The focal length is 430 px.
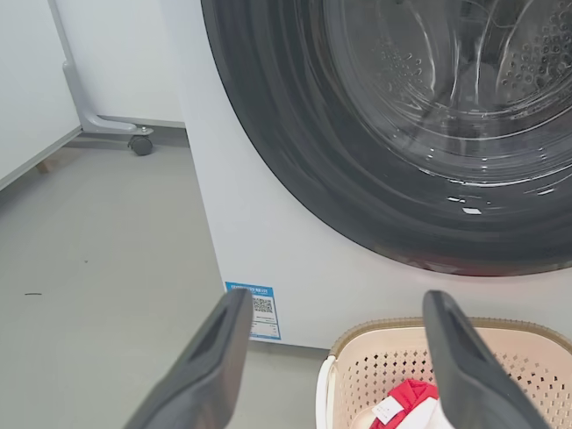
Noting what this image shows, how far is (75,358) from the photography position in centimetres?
66.9

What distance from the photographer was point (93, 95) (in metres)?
1.204

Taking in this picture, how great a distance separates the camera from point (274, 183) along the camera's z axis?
0.473m

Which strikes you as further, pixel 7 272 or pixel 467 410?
pixel 7 272

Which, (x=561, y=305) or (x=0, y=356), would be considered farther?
(x=0, y=356)

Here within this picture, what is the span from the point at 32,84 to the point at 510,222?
1.054 meters

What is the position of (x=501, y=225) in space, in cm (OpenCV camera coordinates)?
(20.2, 1.0, 38.4)

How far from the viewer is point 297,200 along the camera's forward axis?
0.476 meters

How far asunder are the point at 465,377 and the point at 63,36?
4.176ft

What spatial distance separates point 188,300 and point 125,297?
0.107 m

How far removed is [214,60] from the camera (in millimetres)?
413

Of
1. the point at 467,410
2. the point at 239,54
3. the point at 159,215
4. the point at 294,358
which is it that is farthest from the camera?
the point at 159,215

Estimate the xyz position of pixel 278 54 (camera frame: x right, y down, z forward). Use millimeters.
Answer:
(-5, -140, 390)

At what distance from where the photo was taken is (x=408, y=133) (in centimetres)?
43.2

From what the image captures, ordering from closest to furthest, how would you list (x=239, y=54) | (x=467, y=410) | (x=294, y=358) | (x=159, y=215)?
(x=467, y=410), (x=239, y=54), (x=294, y=358), (x=159, y=215)

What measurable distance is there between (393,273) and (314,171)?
16.3 centimetres

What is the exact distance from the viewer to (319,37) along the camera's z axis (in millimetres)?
393

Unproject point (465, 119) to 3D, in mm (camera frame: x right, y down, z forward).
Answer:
(178, -94, 414)

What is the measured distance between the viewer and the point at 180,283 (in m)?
0.788

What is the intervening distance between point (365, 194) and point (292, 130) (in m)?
0.092

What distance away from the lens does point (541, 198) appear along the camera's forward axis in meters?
0.368

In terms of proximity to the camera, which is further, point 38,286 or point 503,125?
point 38,286

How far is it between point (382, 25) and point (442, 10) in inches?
2.19
